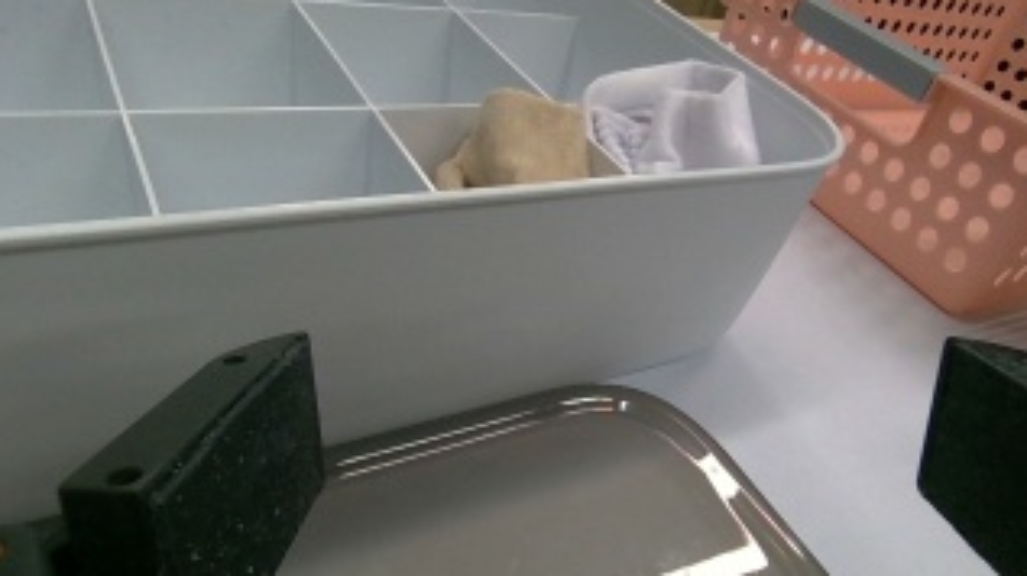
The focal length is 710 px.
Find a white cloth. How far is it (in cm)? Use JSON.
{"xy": [669, 114], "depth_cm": 22.2}
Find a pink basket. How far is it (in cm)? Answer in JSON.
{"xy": [1002, 186], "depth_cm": 27.1}
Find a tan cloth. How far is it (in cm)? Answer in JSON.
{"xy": [523, 147], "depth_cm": 20.0}
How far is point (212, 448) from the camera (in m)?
0.07
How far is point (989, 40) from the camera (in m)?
0.50
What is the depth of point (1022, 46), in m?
0.50
